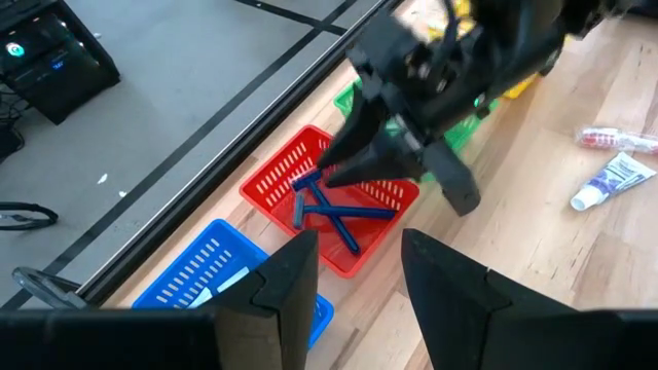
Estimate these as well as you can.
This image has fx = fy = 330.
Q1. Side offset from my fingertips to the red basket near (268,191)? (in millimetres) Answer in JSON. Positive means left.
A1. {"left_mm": 82}

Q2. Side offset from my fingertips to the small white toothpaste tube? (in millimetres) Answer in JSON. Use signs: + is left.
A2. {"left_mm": -294}

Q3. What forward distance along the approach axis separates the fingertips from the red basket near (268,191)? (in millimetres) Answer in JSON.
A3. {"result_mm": 257}

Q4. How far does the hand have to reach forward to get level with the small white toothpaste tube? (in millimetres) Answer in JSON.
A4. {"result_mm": 232}

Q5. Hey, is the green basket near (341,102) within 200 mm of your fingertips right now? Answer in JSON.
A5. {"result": false}

